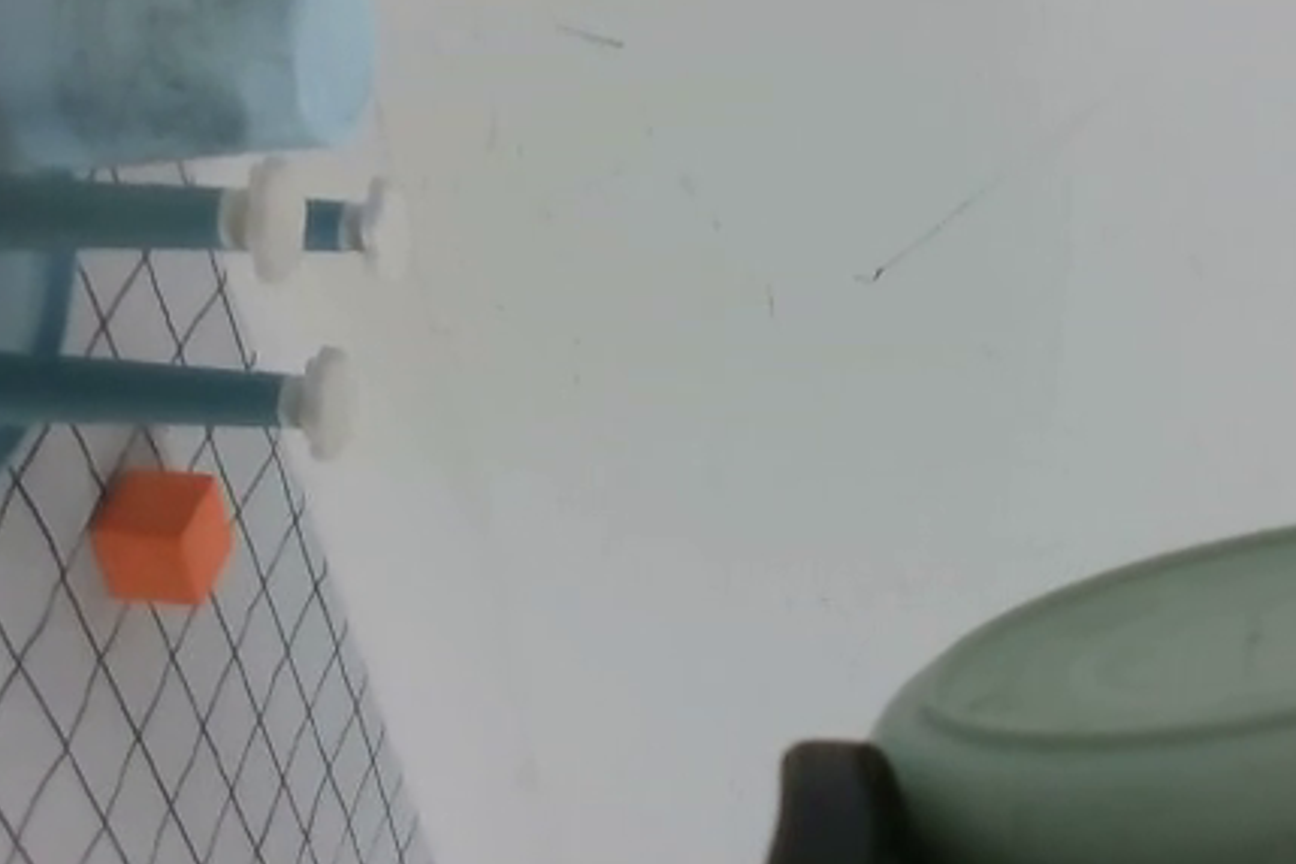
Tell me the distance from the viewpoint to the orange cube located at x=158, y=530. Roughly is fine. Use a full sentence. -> The camera sees the orange cube located at x=158, y=530 at a depth of 27 in.
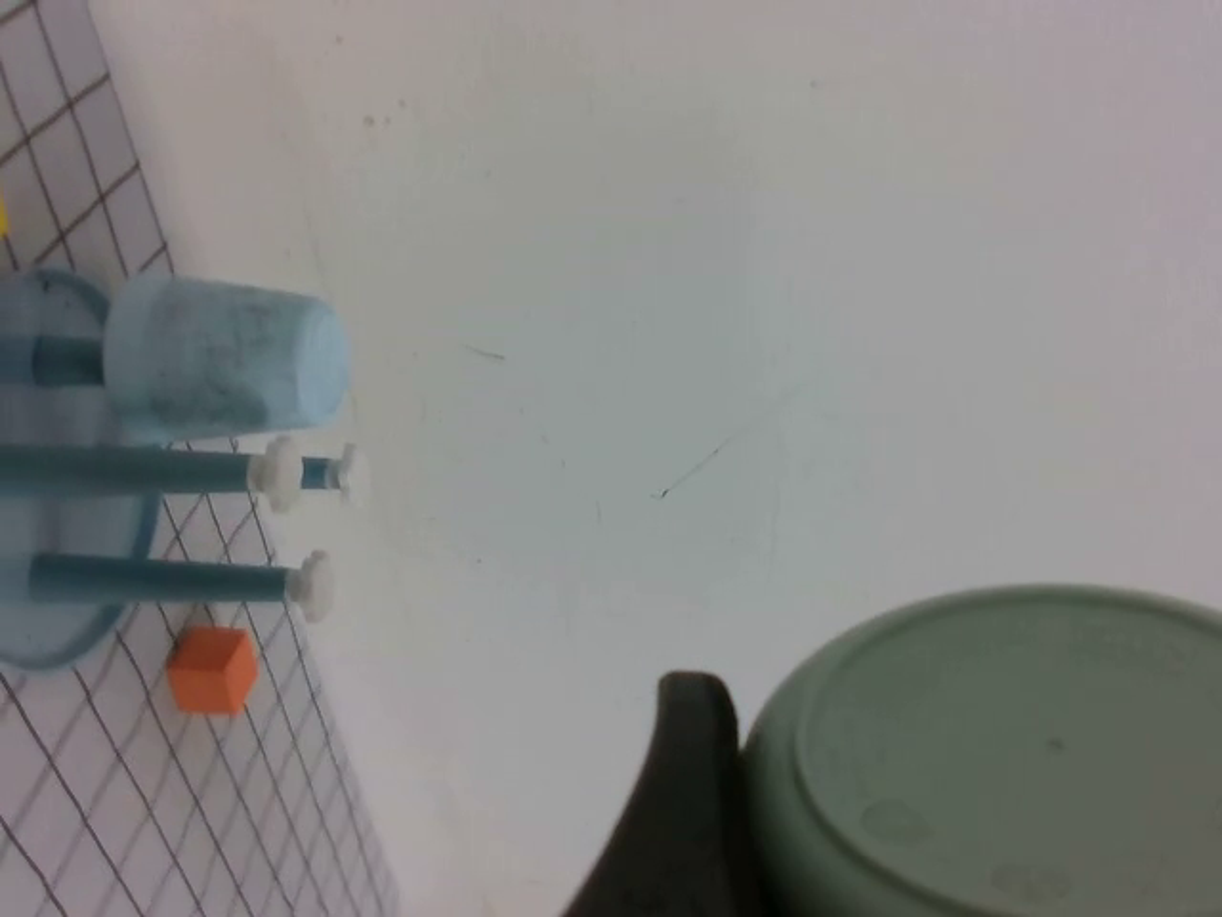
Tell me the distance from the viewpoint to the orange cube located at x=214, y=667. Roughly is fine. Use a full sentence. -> The camera sees the orange cube located at x=214, y=667 at a depth of 27 in.
